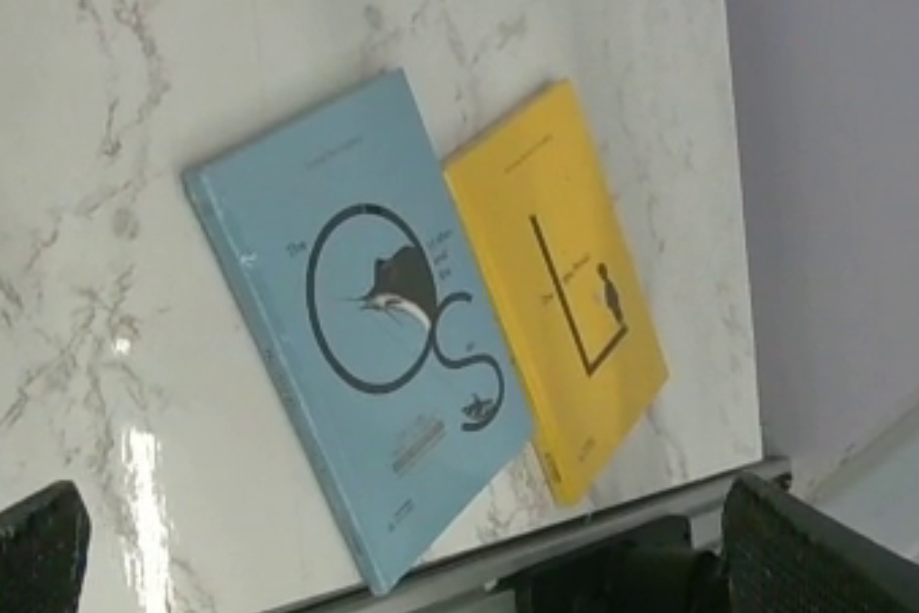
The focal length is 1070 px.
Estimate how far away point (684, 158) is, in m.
0.792
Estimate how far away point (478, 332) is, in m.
0.568
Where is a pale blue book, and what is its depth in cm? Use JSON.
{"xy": [372, 318], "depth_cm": 50.8}
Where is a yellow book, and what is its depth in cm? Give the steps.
Position in the image: (570, 283)
Edges: (505, 117), (617, 445)
Span in the image = √((617 - 505)² + (445 - 117)²) = 347 px
Real span ≈ 21.6 cm
Distance from the camera = focal length · real span / span in the image = 1070 · 21.6 / 347 = 66.6 cm
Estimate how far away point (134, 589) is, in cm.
41.6
